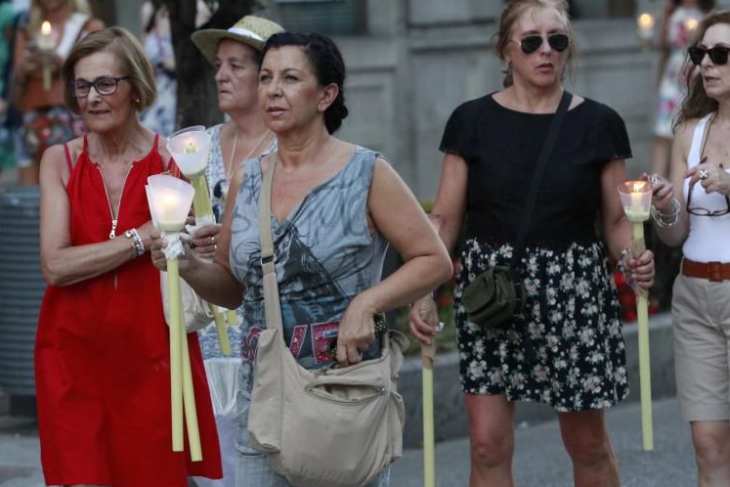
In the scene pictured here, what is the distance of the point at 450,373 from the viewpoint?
710 inches

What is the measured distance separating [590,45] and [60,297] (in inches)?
1099

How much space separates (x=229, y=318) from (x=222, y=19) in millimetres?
5021

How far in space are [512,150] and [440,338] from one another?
24.2ft

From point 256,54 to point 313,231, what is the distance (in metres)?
3.04

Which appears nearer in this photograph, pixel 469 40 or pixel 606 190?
pixel 606 190

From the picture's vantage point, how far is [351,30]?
35.0m

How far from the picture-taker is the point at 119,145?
11373mm

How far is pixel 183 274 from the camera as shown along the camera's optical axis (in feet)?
32.8

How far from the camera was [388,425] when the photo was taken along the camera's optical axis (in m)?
9.60

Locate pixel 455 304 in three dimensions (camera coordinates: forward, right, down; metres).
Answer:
(12.14, 0.28, 0.19)

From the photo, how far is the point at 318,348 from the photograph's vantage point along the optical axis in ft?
31.7

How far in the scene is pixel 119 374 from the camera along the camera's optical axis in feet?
36.2

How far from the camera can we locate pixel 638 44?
130 feet

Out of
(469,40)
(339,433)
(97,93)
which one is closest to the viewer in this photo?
(339,433)

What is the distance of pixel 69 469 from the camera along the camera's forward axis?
35.7 feet

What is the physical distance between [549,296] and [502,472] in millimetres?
579

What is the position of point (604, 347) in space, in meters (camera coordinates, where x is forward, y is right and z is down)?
(11.92, 0.72, 0.31)

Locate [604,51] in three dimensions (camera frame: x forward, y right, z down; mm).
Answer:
(38979, 2351, -1885)

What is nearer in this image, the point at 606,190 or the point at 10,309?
the point at 606,190

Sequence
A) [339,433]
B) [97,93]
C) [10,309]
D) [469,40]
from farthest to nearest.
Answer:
1. [469,40]
2. [10,309]
3. [97,93]
4. [339,433]

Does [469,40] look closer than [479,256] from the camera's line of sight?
No

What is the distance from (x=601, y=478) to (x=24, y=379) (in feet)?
17.5
